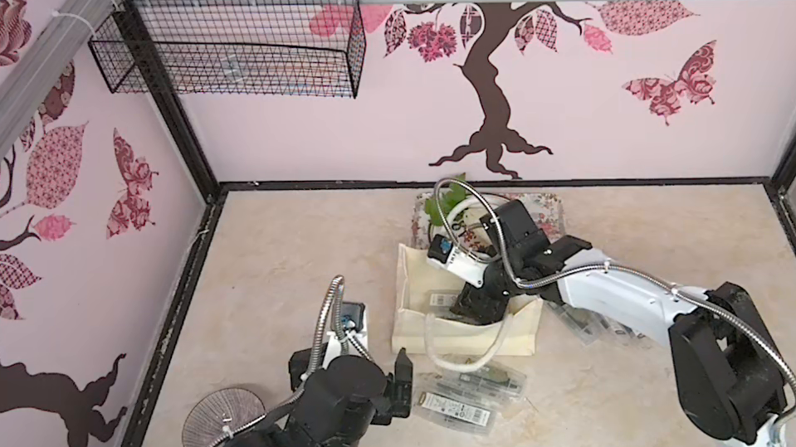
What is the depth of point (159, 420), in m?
0.92
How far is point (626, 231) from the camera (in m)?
1.16
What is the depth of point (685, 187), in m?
1.23
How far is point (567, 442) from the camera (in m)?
0.90
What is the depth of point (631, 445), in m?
0.90
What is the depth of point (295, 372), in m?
0.68
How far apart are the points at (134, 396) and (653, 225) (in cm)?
97.2
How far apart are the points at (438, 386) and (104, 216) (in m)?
0.58
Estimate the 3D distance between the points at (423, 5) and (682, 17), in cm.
43.7
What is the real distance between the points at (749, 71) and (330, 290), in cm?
93.5
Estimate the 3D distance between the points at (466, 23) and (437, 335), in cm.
52.9
